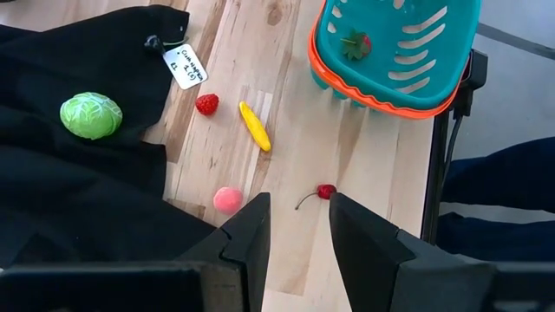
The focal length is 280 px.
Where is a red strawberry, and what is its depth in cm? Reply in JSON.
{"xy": [206, 102], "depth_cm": 32.3}
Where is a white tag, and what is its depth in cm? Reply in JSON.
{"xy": [179, 57], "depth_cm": 33.8}
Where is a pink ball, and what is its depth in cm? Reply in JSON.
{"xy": [228, 198], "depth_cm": 30.9}
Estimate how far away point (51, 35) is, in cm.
30.2
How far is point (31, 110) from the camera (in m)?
0.289
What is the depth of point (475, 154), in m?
1.398
